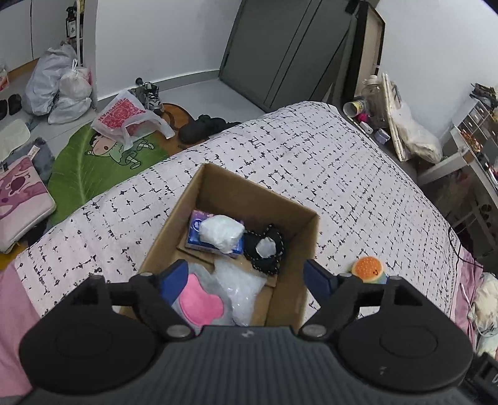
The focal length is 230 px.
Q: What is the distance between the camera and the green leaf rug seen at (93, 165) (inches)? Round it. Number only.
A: 32
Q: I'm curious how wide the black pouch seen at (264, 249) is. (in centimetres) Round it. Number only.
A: 5
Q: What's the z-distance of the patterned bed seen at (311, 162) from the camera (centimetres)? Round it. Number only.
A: 47
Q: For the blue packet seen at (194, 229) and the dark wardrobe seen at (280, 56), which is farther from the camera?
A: dark wardrobe
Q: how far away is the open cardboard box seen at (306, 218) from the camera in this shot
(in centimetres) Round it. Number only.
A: 28
